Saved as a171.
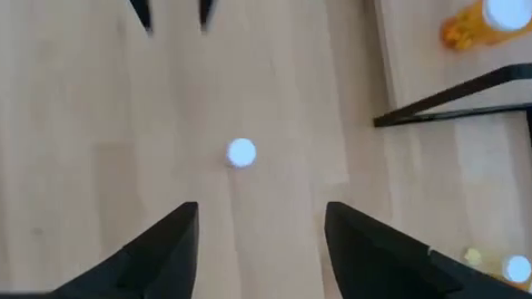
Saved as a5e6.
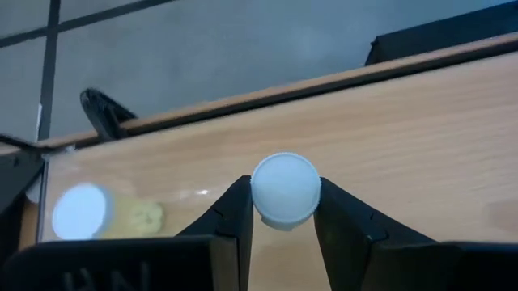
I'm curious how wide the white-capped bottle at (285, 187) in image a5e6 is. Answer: Side to side, the width of the white-capped bottle at (285, 187) in image a5e6 is about 26 millimeters.
